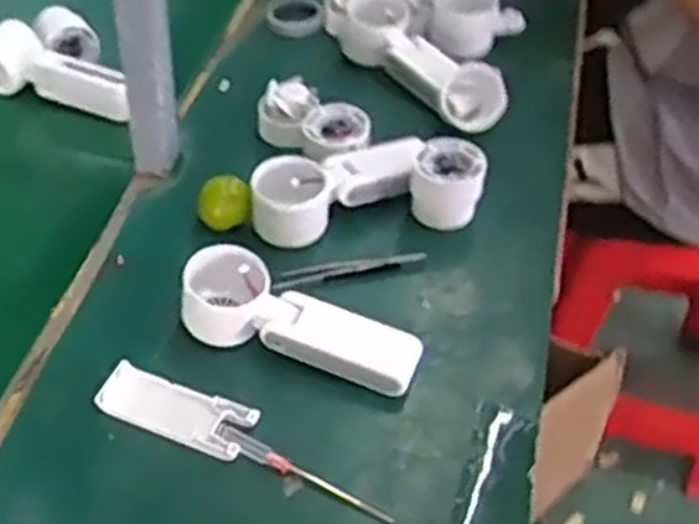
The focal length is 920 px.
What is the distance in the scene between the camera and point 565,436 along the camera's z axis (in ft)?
3.767

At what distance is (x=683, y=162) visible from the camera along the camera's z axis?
42.46 inches

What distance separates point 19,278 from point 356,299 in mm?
439

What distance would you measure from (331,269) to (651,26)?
2.079 feet

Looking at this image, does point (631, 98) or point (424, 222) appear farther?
point (631, 98)

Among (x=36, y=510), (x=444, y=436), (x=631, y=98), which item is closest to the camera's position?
(x=36, y=510)

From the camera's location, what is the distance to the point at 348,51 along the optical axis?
36.67 inches

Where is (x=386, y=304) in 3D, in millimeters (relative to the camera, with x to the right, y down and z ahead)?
(25, 31, 680)

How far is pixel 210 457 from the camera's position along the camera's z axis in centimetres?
57.8

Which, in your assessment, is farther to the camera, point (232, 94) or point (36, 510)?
point (232, 94)

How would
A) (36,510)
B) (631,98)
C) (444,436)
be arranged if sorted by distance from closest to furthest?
(36,510) < (444,436) < (631,98)

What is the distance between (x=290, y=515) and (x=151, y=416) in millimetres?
118

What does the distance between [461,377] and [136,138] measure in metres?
0.343

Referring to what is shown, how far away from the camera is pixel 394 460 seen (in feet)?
1.922

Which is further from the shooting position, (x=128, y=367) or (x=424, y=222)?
(x=424, y=222)

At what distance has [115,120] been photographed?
0.860 m

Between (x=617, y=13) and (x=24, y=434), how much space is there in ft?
2.876

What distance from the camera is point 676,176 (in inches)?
42.80

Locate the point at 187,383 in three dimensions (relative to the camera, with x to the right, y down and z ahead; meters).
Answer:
(-0.110, 0.083, 0.619)

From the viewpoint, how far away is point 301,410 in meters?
0.613

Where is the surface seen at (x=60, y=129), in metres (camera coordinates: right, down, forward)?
(-0.281, -0.129, 0.882)

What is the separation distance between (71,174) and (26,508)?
0.427 m

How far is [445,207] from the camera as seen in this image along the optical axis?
2.434 ft
